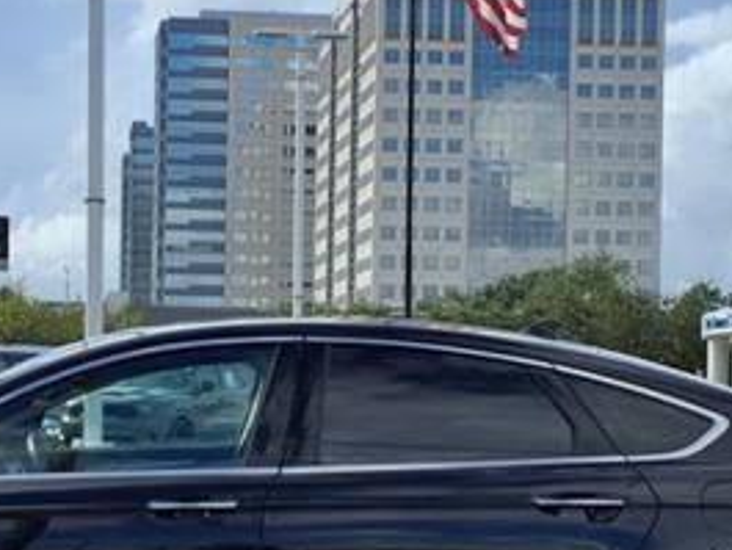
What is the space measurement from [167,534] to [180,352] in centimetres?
60

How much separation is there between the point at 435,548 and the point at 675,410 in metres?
0.90

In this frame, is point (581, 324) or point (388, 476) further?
point (581, 324)

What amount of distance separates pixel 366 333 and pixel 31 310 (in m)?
64.0

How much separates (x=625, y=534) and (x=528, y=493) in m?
0.31

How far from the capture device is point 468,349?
4662mm

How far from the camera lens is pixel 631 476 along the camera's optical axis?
4473 mm

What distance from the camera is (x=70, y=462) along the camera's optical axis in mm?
4372

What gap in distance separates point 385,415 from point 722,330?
73339mm

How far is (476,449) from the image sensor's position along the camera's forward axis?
449 cm

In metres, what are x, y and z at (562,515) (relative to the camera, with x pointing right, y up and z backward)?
(0.58, -0.72, -4.38)

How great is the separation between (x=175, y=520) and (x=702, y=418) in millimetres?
1667

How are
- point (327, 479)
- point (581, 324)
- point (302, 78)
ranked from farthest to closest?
point (581, 324)
point (302, 78)
point (327, 479)

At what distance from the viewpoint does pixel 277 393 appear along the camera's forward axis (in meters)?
4.48

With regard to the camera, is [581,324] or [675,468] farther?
[581,324]

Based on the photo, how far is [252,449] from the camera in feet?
14.4

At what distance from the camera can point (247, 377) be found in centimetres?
451

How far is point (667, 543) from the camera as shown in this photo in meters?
4.40

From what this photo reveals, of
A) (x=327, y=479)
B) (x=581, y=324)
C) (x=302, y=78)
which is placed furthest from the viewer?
(x=581, y=324)

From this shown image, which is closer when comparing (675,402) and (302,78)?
(675,402)

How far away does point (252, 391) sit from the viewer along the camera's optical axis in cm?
449

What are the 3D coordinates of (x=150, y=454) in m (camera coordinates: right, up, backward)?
(-0.66, -0.55, -4.39)

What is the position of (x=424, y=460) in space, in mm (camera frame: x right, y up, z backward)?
(174, -563, -4441)
